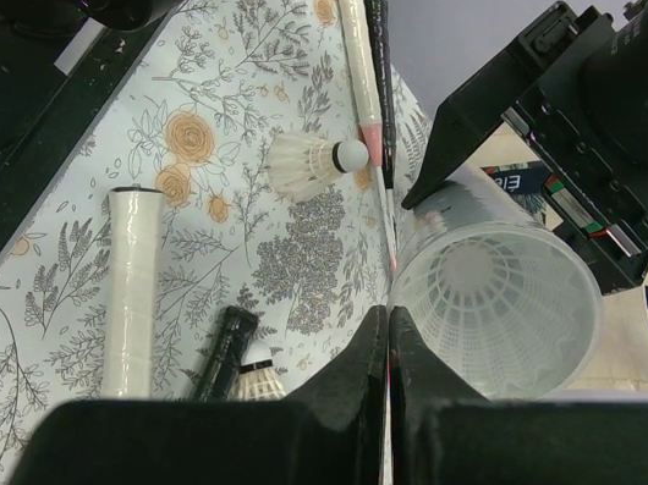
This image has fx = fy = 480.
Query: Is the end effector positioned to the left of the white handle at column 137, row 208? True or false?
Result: False.
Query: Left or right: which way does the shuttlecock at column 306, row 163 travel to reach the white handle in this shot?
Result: left
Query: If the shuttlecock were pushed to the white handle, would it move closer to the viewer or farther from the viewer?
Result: closer
